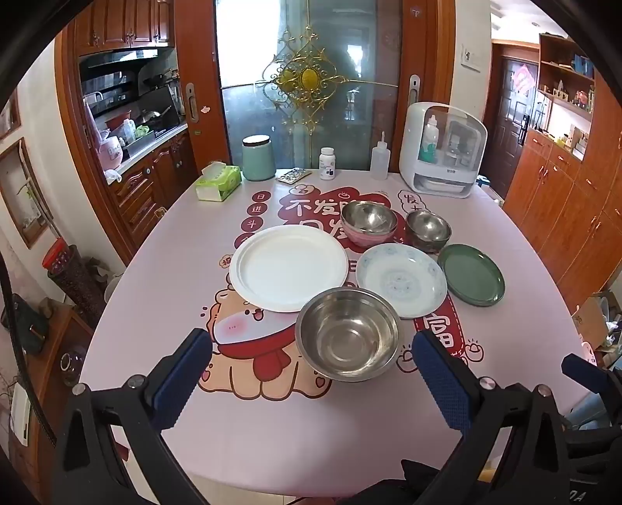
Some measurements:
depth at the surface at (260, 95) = 65.9 centimetres.
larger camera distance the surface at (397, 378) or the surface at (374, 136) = The surface at (374, 136).
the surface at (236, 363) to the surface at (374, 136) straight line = 82.4 centimetres.
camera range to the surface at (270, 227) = 56.9 centimetres.
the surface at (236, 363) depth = 33.2 centimetres.
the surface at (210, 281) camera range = 44.8 centimetres.
